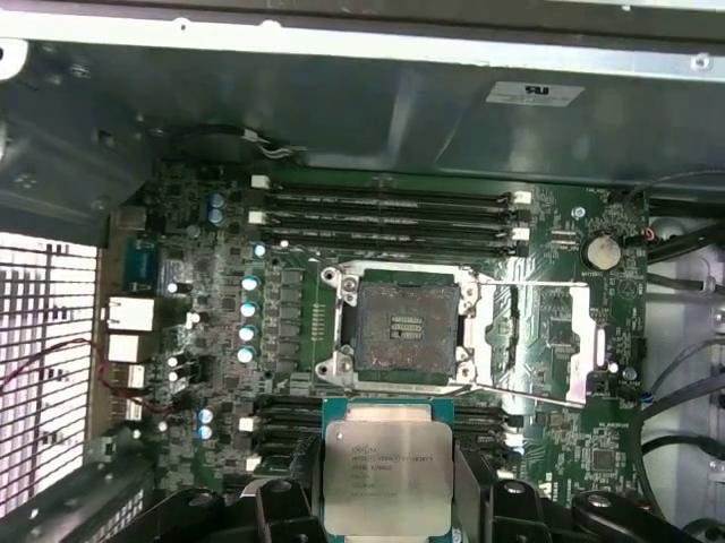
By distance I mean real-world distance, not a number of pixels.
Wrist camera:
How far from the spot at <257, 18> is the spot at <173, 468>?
24.8 centimetres
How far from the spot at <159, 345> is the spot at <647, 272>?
29.7 centimetres
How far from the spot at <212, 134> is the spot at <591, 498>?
20.8 centimetres
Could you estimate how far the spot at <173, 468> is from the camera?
26.4 centimetres
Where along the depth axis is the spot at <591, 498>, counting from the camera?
10.6 centimetres
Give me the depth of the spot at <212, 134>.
21.6 centimetres
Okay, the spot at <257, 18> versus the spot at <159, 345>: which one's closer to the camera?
the spot at <257, 18>
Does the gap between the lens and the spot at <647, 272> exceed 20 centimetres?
yes
